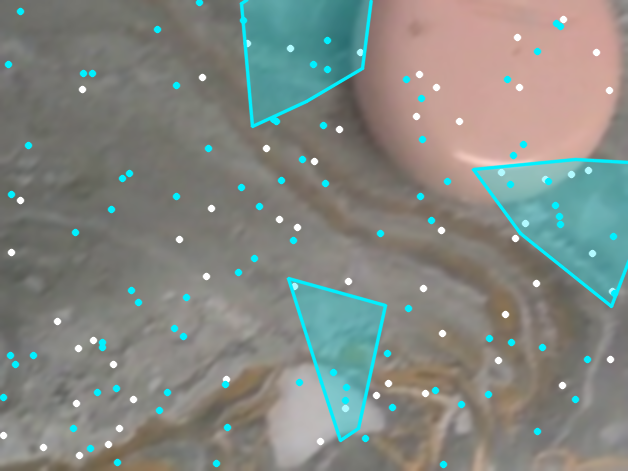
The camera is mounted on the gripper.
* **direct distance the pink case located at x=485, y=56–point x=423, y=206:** 0.032m
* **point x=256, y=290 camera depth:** 0.169m
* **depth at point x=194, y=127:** 0.167m
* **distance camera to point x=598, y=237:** 0.187m
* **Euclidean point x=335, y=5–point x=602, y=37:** 0.048m
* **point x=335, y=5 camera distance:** 0.174m
